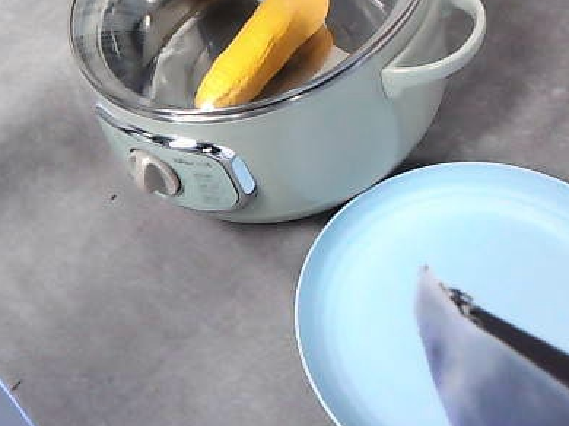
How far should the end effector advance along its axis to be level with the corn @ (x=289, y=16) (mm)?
357

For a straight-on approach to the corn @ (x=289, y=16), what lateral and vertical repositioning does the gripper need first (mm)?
right: 67 / up: 6

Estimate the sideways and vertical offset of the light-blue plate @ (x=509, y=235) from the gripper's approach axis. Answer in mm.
right: 195 / down: 112

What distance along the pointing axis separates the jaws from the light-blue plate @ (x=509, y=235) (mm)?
250

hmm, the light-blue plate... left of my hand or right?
right

